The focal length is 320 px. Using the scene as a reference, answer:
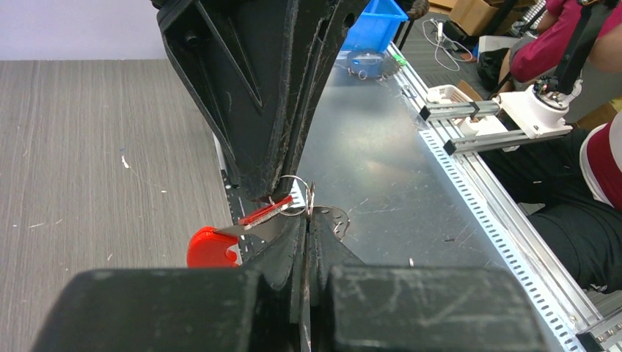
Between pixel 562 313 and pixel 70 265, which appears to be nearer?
pixel 70 265

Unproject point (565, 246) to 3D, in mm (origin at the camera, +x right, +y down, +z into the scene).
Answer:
(532, 143, 654)

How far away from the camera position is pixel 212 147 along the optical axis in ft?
1.941

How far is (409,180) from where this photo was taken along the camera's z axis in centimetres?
65.4

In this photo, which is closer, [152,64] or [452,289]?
[452,289]

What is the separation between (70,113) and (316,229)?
64.1cm

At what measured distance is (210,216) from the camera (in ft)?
1.671

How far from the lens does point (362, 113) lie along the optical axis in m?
0.744

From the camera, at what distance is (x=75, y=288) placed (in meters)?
0.034

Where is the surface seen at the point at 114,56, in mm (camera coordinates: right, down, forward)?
(-424, -263, 676)

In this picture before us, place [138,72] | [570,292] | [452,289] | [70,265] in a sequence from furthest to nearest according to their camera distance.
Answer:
1. [138,72]
2. [570,292]
3. [70,265]
4. [452,289]

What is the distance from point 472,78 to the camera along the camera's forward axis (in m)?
2.597

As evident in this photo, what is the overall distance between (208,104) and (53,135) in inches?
22.24

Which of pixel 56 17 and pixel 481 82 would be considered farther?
pixel 481 82

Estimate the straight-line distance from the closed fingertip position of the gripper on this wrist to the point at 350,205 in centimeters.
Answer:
44.0

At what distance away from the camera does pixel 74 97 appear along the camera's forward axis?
0.588m

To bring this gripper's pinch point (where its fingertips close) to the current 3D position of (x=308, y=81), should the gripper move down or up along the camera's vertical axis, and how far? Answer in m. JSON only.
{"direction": "up", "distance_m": 0.055}

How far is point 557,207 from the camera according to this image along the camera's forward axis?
0.780 meters

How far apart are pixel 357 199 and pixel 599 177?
68.3cm

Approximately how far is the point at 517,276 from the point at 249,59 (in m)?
0.645

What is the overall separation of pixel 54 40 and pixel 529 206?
1.319 m

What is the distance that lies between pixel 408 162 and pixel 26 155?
27.09 inches

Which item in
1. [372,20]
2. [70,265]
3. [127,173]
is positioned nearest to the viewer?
[70,265]

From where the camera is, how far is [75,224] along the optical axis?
17.92 inches

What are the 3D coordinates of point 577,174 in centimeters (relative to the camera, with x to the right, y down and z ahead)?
(72.5, -0.9, 85.2)

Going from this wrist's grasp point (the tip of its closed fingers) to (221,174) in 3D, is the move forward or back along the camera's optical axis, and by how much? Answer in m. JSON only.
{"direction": "forward", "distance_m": 0.412}

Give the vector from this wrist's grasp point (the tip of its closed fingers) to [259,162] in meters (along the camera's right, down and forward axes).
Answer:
(-0.018, -0.024, -0.026)
